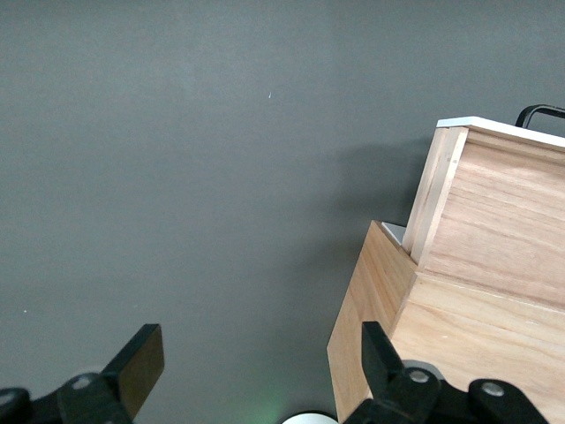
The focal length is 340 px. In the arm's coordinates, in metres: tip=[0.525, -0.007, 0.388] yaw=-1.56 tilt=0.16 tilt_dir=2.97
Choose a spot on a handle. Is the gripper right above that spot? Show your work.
Handle: pixel (546, 109)
Spot straight below the gripper: (286, 193)
Gap right in the image ≈ 0.289 m
Gap up in the image ≈ 0.116 m
Image right, in the arm's axes = (cos(yaw), sin(yaw)) = (cos(-1.56), sin(-1.56)) = (0.011, -1.000)
Image up, in the arm's axes = (-sin(yaw), cos(yaw)) = (1.000, 0.011)
Move = gap right × image right + gap up × image up = 0.289 × (0.011, -1.000) + 0.116 × (1.000, 0.011) = (0.119, -0.288) m
Target = tip + move = (0.525, -0.007) + (0.119, -0.288) = (0.644, -0.295) m
Length of the move = √(0.119² + (-0.288)²) = 0.312 m
Lined up (within 0.02 m)? 0.312 ≥ 0.02, so no
